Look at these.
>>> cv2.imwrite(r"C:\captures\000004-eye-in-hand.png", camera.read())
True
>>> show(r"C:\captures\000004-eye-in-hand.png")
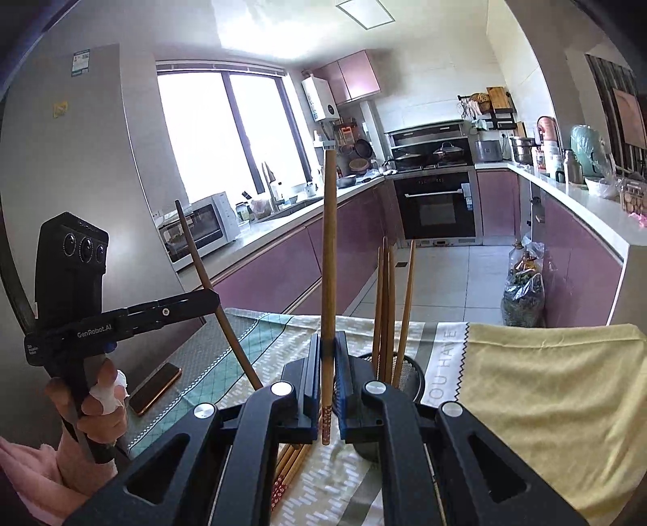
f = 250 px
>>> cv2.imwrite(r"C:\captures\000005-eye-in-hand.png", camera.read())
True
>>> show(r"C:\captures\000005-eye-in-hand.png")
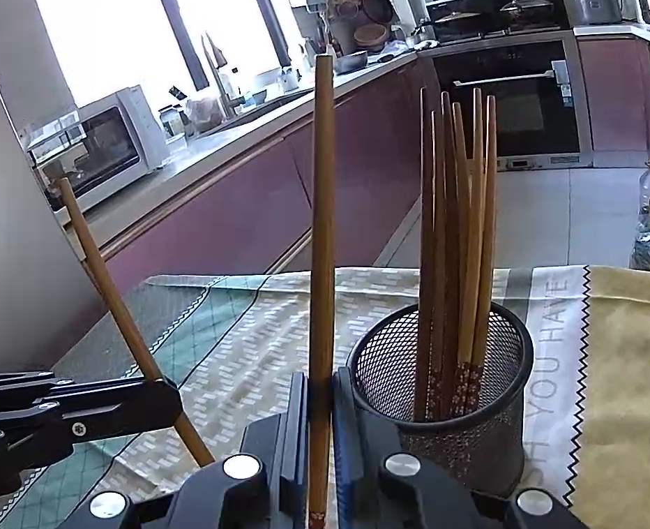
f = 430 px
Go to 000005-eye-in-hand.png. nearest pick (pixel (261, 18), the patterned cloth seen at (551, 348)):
the patterned cloth seen at (551, 348)
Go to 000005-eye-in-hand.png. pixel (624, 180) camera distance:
1.8 metres
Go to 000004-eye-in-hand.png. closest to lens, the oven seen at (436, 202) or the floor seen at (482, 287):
the floor
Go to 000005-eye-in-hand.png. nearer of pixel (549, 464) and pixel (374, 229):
pixel (549, 464)
